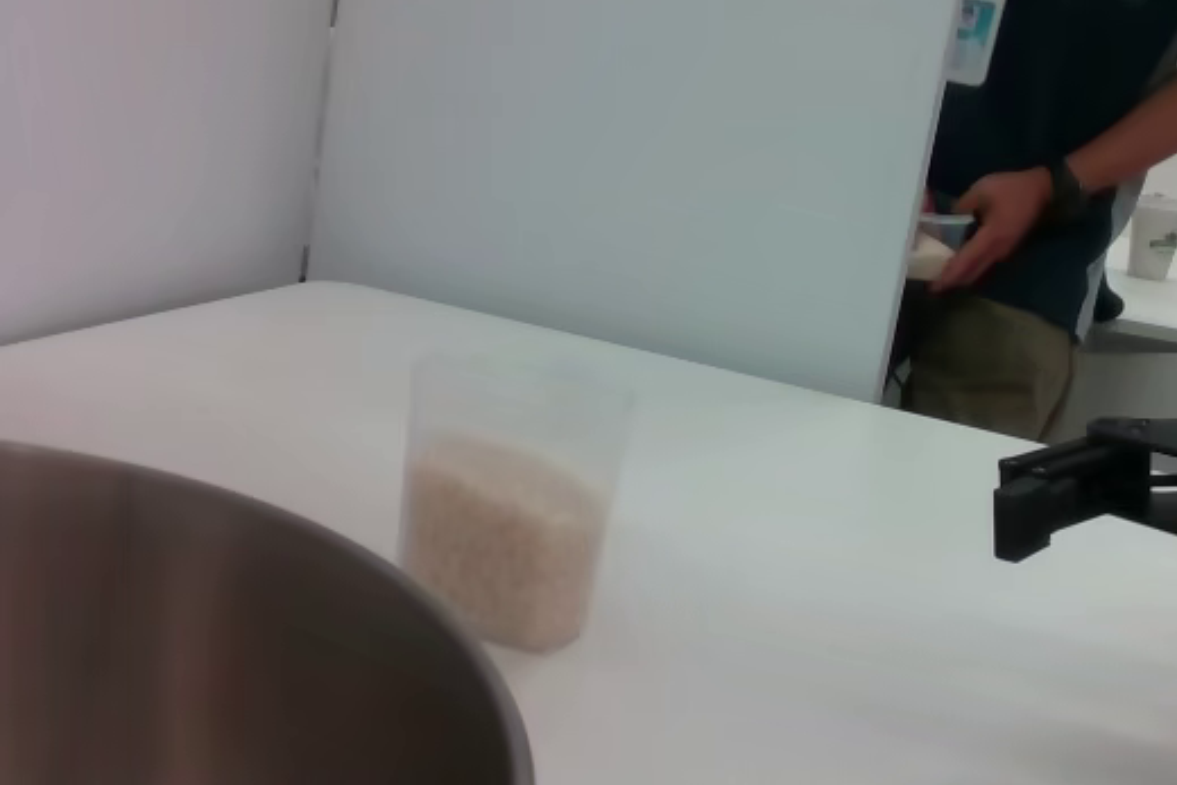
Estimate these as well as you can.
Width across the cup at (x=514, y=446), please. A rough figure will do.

It measures about 6 centimetres.

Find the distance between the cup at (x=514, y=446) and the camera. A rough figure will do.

Depth: 39 centimetres.

